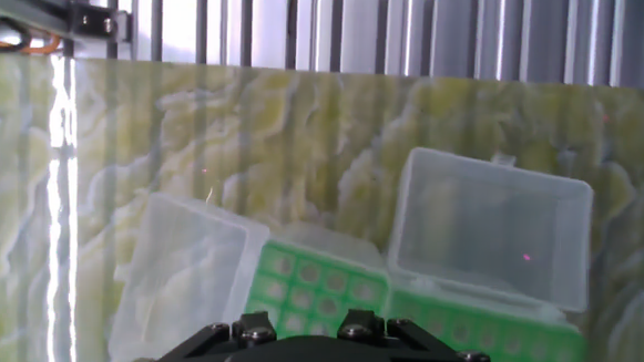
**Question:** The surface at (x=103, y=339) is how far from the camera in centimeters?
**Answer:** 46

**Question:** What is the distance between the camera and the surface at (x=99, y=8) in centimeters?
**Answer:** 42

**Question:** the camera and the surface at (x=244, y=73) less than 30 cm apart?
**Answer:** No

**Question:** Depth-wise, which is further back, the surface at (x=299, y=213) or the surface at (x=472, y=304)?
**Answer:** surface at (x=299, y=213)

